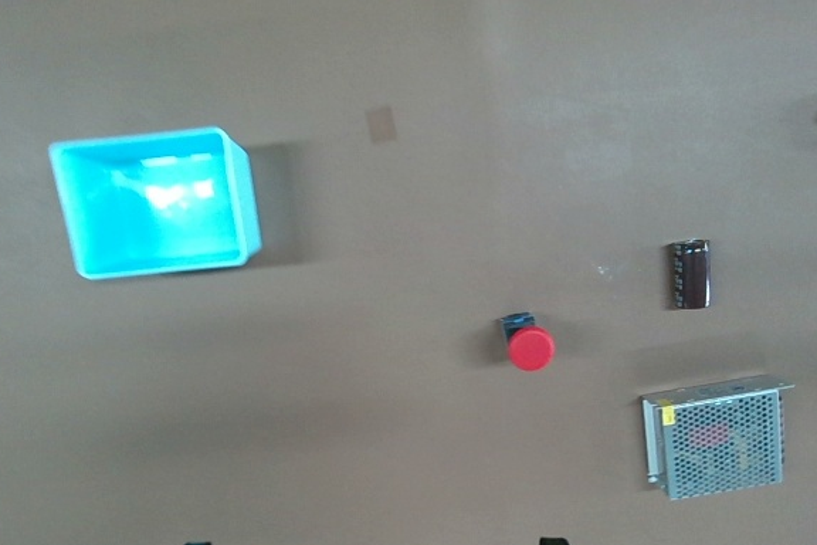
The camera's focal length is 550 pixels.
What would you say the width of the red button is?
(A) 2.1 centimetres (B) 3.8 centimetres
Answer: (B) 3.8 centimetres
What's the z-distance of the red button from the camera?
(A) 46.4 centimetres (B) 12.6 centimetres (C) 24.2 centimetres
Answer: (A) 46.4 centimetres
